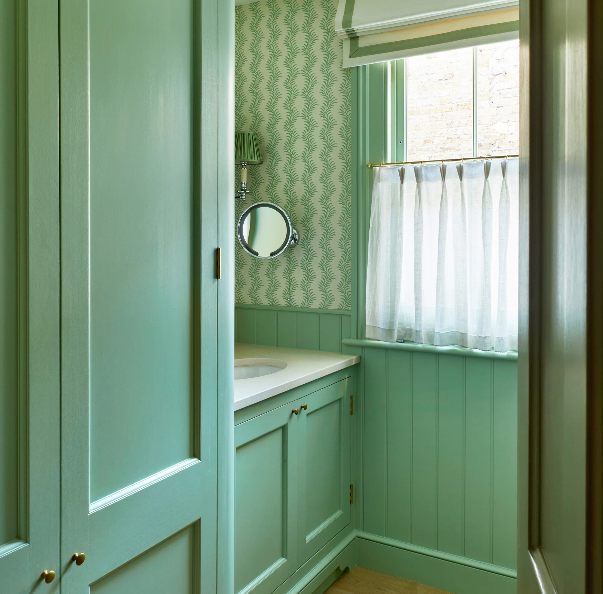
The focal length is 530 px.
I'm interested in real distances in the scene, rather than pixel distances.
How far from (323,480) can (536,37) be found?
6.10 ft

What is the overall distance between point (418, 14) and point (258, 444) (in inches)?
68.6

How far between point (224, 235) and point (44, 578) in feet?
2.37

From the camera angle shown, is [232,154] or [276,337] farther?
[276,337]

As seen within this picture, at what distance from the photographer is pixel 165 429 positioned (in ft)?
3.52

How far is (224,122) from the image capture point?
1.19m

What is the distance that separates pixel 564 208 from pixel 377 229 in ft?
6.04

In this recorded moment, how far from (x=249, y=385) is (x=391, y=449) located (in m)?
0.90

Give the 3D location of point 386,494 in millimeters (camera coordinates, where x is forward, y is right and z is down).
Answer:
(2350, 378, 875)

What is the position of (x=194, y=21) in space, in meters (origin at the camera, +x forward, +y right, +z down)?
(1.10, -0.22, -0.57)

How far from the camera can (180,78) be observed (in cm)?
108

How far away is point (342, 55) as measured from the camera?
2343mm

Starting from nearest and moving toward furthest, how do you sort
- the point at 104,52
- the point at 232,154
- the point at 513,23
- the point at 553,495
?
1. the point at 553,495
2. the point at 104,52
3. the point at 232,154
4. the point at 513,23

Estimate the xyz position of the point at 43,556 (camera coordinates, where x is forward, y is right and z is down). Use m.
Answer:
(0.84, -0.41, 0.41)

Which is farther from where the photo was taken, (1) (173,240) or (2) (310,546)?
(2) (310,546)

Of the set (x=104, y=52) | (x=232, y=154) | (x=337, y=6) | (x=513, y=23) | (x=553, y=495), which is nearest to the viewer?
(x=553, y=495)

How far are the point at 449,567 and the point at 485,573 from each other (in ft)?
0.48

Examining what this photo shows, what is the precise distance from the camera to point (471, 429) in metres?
2.16

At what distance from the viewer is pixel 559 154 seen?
0.48m

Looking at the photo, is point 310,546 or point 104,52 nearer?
point 104,52

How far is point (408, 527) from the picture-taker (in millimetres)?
2305

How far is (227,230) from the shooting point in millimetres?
1214

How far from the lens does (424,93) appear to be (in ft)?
7.32
